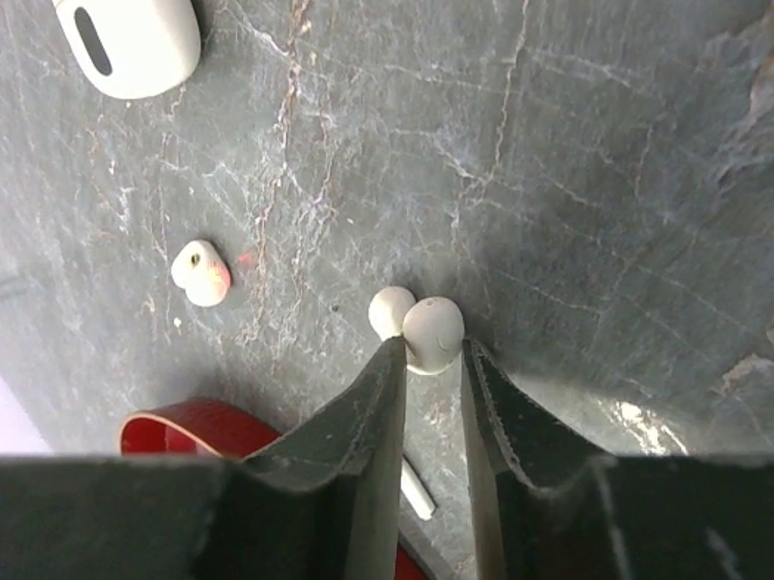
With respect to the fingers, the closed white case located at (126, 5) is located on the left.
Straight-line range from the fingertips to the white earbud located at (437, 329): 0.6 cm.
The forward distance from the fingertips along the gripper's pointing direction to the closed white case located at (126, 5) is 7.0 cm.
